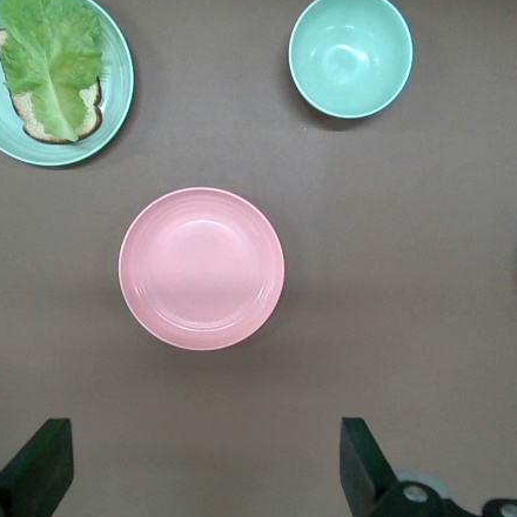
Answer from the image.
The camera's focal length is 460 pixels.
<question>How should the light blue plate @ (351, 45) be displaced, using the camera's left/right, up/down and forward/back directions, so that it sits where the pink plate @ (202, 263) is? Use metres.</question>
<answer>Left 0.179 m, down 0.259 m, forward 0.036 m.</answer>
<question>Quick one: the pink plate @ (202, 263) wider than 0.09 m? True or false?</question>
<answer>True.</answer>
